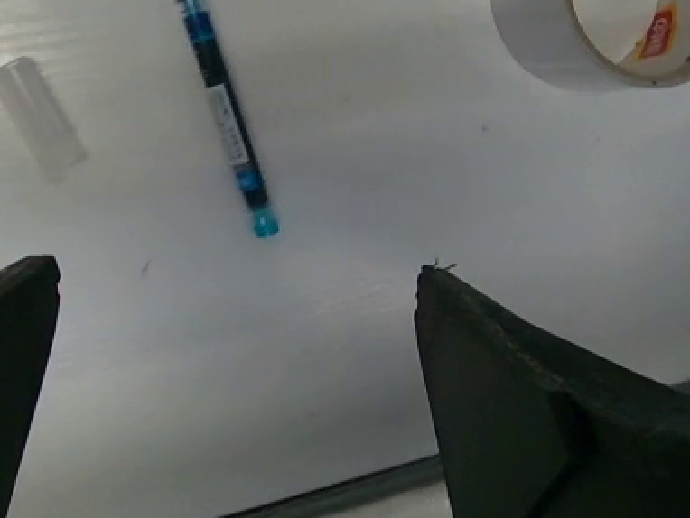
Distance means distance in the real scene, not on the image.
The straight-line distance between point (345, 139) and point (387, 354) is 4 inches.
The straight-line distance between point (521, 62) and point (448, 157) is 2 inches.
The straight-line distance between point (338, 177) and point (194, 192) is 2 inches.
The z-distance from the camera to point (194, 192) is 10 inches.
Looking through the camera, point (279, 318) is about 11 inches away.
The camera sees point (448, 157) at a depth of 11 inches.
The z-distance from the camera to point (387, 354) is 12 inches.
